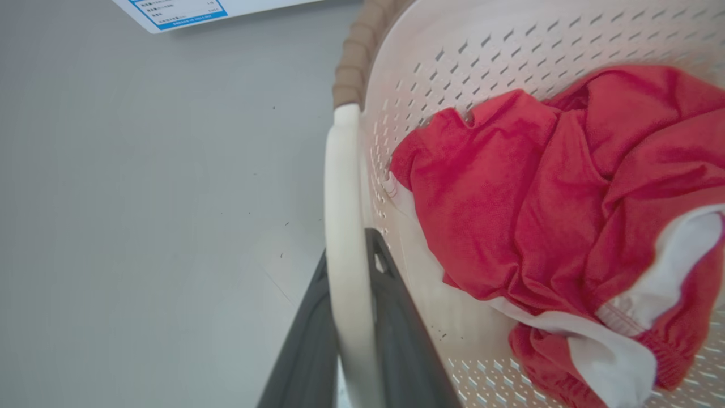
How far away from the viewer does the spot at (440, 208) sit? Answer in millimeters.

~194 mm

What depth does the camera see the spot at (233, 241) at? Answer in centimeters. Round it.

~23 cm

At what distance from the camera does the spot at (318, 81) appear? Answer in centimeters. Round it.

~23 cm

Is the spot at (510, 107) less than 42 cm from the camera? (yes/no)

yes

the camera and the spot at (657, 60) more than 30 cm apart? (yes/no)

no

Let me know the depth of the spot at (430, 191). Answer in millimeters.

~198 mm

